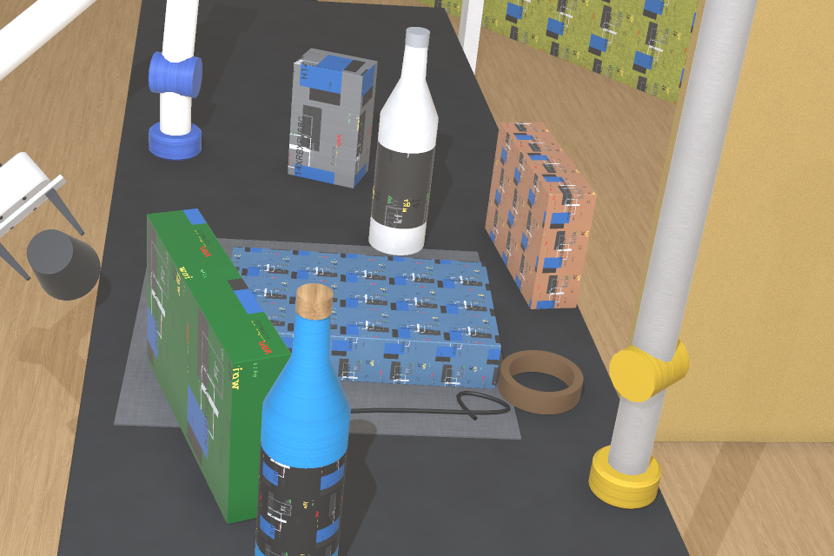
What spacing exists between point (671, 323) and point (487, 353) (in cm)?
28.7

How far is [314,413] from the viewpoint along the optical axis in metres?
1.10

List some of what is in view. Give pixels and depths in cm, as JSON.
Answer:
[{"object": "cup", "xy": [63, 264], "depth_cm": 146.1}]

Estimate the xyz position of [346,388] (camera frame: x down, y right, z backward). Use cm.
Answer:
(12.5, -8.0, -149.0)

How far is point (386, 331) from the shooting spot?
1491 millimetres

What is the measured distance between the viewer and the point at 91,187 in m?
3.72

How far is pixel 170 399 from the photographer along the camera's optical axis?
4.657 feet

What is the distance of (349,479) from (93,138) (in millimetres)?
2866

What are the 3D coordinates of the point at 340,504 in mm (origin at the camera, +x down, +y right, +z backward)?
(201, -68, -1173)

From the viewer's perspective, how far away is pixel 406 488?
1.35 metres

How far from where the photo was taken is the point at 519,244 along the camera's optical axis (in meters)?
1.73

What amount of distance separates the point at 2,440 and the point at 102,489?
150.4cm

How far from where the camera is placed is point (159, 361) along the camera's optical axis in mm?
1446

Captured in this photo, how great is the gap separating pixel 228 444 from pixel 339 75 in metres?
0.78

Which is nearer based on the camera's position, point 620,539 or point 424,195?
point 620,539

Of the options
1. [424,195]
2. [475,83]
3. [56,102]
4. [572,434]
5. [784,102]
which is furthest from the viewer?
[56,102]

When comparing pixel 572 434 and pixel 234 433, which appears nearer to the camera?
pixel 234 433

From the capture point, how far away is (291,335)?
146.9 cm
